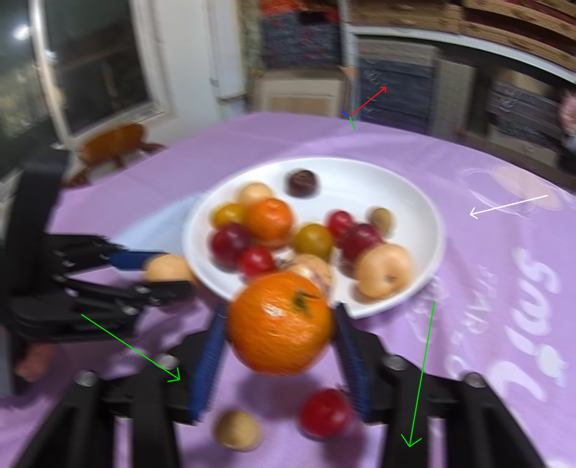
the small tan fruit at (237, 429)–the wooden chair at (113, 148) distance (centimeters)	116.3
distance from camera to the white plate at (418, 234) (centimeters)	25.5
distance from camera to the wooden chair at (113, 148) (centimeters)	93.8
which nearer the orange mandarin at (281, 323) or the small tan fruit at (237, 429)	orange mandarin
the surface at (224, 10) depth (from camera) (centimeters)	117.6
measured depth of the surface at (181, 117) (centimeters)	135.8
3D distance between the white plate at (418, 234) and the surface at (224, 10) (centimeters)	166.2
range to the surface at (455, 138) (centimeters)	106.8
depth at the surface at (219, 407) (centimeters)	16.1
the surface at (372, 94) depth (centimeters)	121.7
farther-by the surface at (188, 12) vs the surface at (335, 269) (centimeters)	82.1
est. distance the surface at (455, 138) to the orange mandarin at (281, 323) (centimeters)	134.1
